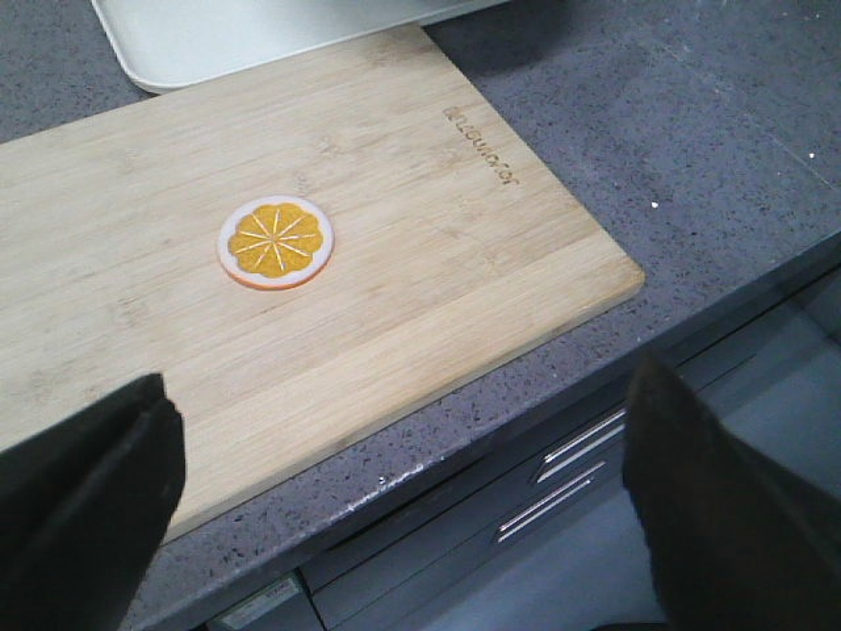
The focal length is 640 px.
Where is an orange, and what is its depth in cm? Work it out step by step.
Pixel: (276, 239)
Edges: (218, 242), (333, 242)
Apparent span = 333 - 218 = 115 px
Physical span ≈ 5.6 cm
Depth = focal length * physical span / apparent span = 640 * 5.6 / 115 = 31.2 cm
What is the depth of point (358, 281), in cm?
31.9
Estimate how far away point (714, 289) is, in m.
0.34
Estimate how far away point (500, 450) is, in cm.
35.0
